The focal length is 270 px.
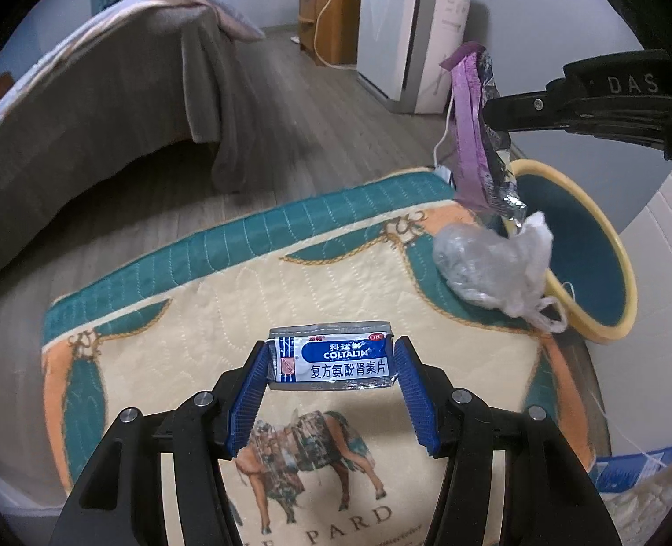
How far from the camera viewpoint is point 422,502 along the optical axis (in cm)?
13.2

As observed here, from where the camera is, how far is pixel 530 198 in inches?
12.35

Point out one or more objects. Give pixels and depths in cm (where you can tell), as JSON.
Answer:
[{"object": "quilted table cover", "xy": [229, 295], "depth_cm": 20.3}, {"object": "yellow-rimmed teal bin", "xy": [606, 269]}, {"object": "crumpled clear plastic bag", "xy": [487, 269]}]

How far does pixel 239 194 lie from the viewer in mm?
588

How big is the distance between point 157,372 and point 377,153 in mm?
700

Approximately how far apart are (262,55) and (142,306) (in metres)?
1.844

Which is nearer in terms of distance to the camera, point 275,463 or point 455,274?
point 275,463

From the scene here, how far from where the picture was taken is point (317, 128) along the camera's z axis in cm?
74.5

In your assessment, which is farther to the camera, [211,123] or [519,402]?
[211,123]

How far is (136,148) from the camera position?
433 millimetres

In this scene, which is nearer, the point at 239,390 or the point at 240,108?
the point at 239,390

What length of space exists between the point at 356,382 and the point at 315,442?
0.087m

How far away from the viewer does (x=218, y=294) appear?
203 millimetres

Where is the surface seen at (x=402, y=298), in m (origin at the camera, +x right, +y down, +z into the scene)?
(0.052, 0.020, 0.209)

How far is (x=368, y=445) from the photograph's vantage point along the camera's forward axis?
157 mm

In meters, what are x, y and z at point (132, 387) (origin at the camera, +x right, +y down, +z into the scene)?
(-0.169, 0.094, 0.162)

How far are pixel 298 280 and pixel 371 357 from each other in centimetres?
11.6

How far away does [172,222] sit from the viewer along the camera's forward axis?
544mm
